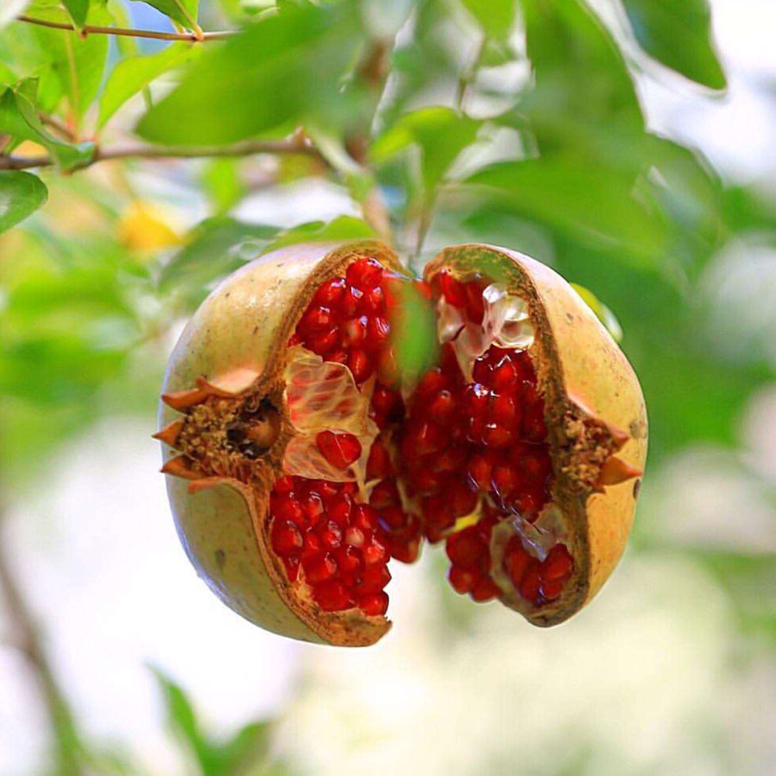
**Question:** In the real world, how wide is the pomegranate skin near <257, 369>, in cm? Answer in a sentence.
**Answer:** It measures about 10.7 cm.

**Question:** Does the width of the pomegranate near <396, 439> exceed 8 cm? (yes/no)
**Answer:** yes

**Question:** Which is nearer to the camera, would you say: the pomegranate skin near <257, 369> or the pomegranate near <396, 439>? Tell me briefly.
**Answer:** Closer: the pomegranate skin

**Question:** Determine the distance from the pomegranate skin near <257, 369> to the pomegranate near <396, 439>. [cm] Tell me briefly.
**Answer:** Roughly 6.5 cm.

**Question:** From the camera, how far is the yellow-green pomegranate rind near <230, 505>, in cm? Answer in a sentence.
**Answer:** That's 35.6 cm.

